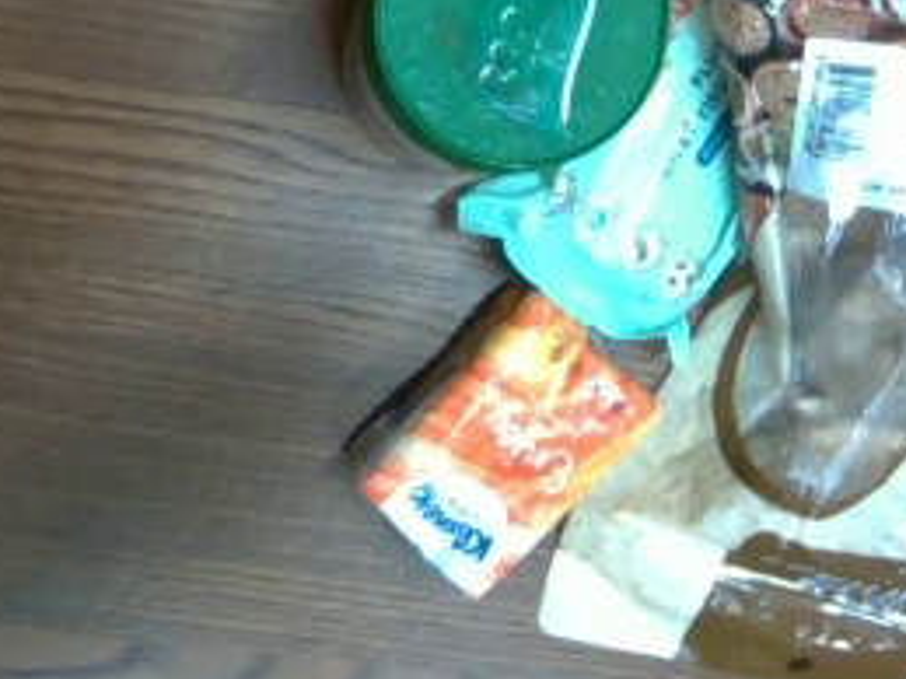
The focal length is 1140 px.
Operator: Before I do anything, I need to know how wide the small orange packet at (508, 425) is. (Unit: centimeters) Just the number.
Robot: 7.3
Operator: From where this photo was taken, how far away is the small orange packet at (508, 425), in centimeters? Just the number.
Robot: 31.0
